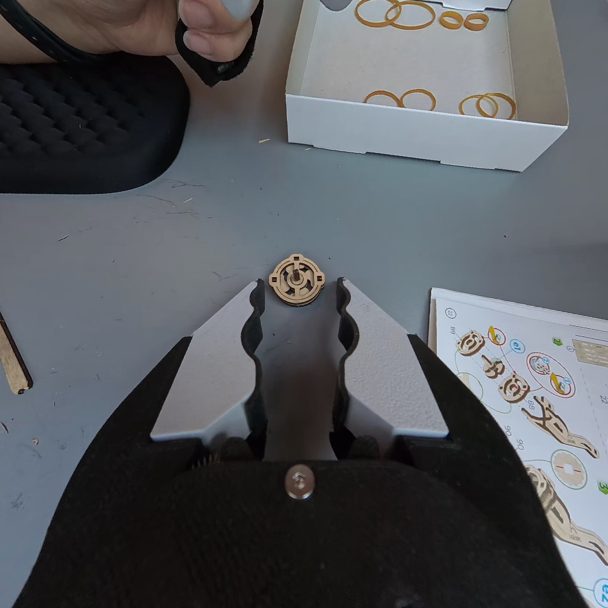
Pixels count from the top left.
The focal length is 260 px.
Q1. The point at (x=116, y=269) — depth?
A1. 0.159 metres.

Q2. ok so the point at (x=235, y=96) and the point at (x=333, y=298), which one is further away from the camera in this shot
A2. Farther: the point at (x=235, y=96)

Q3. I'm checking: the point at (x=362, y=411) further than 0.038 metres from the camera?
A3. yes

Q4. What is the direct line distance between the point at (x=235, y=96) and the point at (x=333, y=298)?
A4. About 0.183 metres apart.

Q5. Which one is closer up, the point at (x=485, y=152) or the point at (x=98, y=422)?
A5. The nearer one is the point at (x=98, y=422).

Q6. What distance is the point at (x=44, y=504) from the camera at?
A6. Roughly 0.123 metres from the viewpoint.

